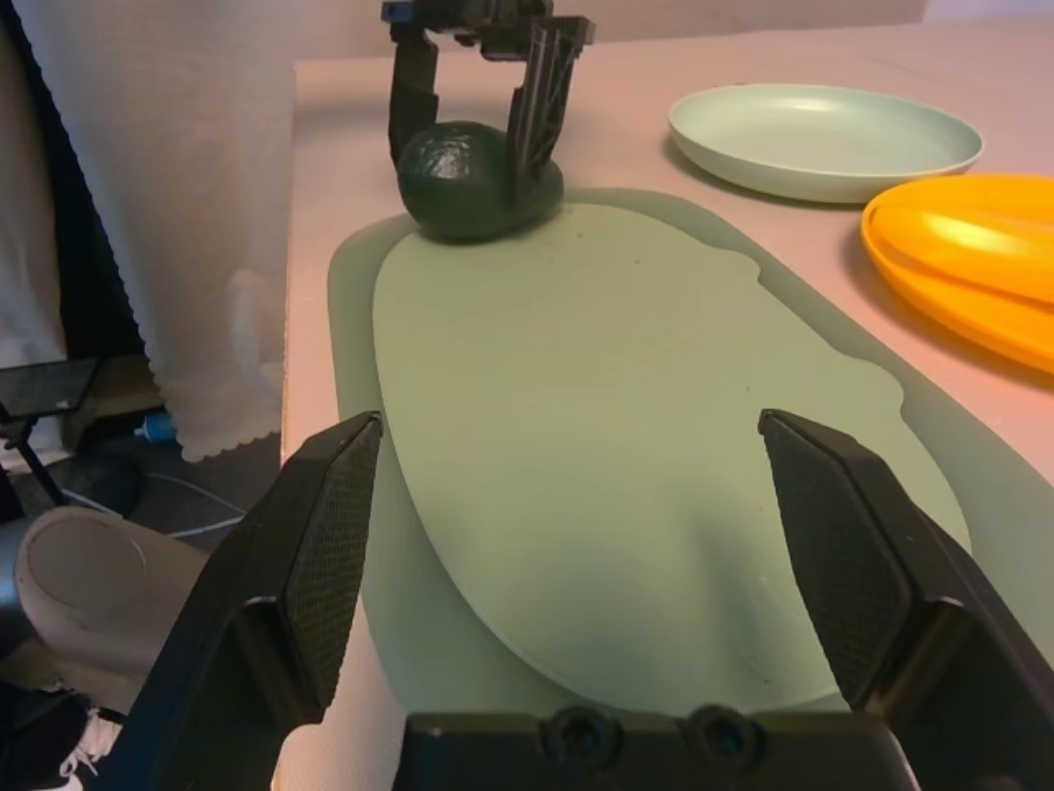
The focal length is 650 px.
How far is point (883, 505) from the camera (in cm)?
9.0
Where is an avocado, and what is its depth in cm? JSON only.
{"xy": [455, 173], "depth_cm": 30.7}
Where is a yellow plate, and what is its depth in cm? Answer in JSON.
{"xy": [960, 243], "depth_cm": 30.1}
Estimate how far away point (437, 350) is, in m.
0.26
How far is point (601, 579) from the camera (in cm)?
17.9
